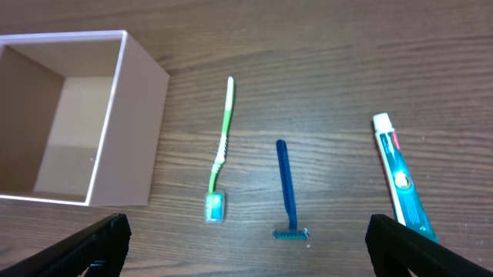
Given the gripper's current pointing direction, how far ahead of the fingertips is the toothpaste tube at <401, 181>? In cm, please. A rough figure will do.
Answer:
15
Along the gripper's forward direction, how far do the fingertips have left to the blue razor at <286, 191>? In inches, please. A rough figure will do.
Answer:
7
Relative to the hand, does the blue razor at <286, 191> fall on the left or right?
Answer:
right
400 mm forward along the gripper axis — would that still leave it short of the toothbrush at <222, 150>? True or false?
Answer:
False
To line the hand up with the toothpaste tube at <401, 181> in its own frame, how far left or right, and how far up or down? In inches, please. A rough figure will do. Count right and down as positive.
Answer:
[7, 3]
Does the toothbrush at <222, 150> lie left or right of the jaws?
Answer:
left
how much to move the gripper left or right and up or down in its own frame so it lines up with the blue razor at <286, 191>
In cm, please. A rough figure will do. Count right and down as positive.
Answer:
[5, 11]
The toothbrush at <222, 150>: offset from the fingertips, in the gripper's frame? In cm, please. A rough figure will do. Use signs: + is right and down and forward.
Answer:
[-3, 7, 21]
